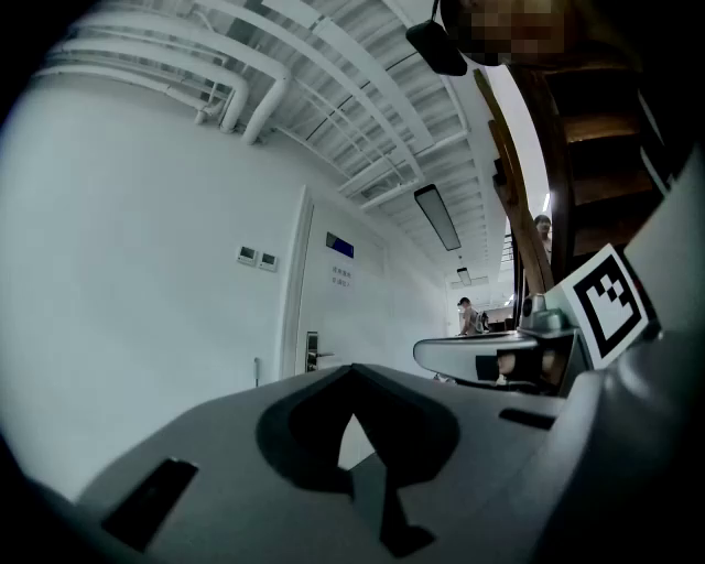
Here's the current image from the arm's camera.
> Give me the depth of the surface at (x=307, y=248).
105.5 cm.
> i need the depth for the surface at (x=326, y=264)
115.4 cm.
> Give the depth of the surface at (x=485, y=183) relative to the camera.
138.2 cm.
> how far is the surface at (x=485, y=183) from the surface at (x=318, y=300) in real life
208.6 cm.
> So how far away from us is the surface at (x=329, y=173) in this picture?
138.0 cm.
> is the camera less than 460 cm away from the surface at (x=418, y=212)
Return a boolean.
True
